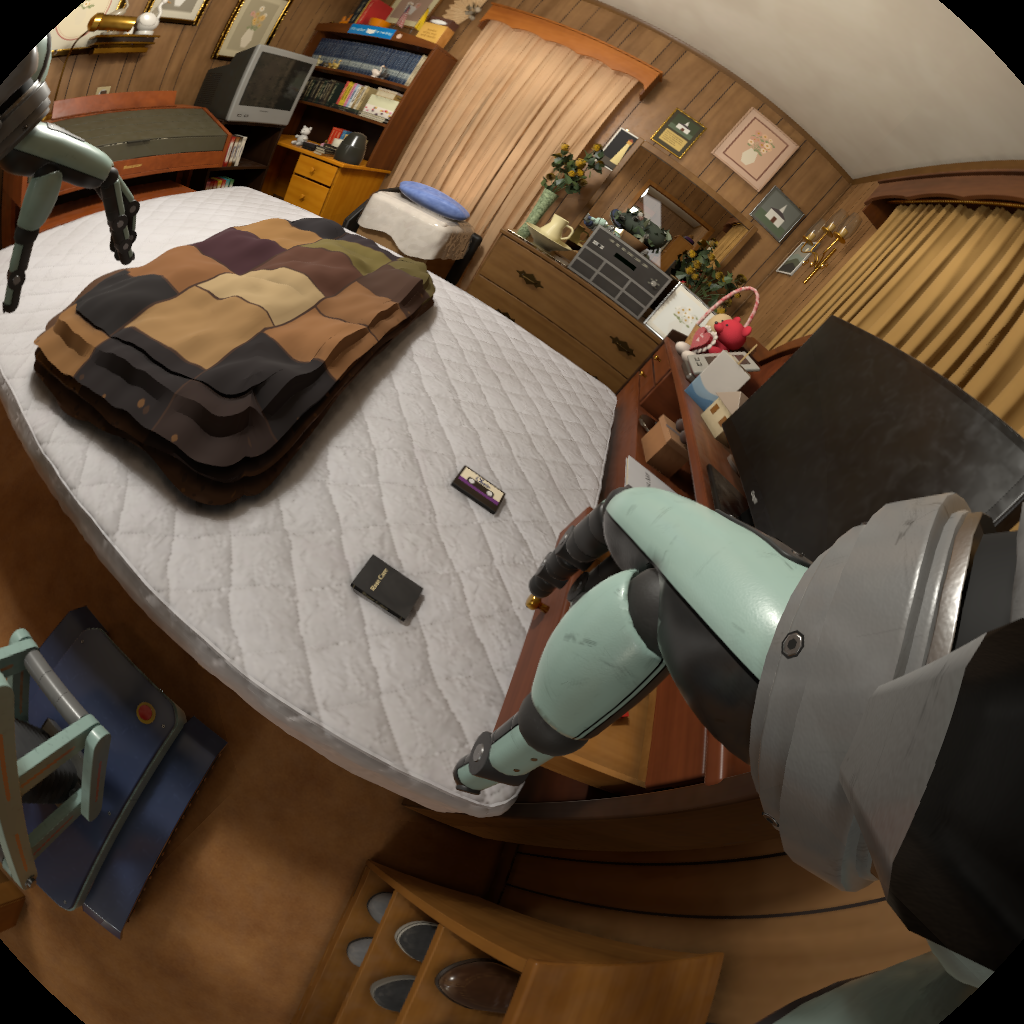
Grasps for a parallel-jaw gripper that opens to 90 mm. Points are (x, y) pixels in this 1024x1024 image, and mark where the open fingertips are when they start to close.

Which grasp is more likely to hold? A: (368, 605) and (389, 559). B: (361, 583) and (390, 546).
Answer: A

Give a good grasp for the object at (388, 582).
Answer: [[373, 609], [401, 566]]

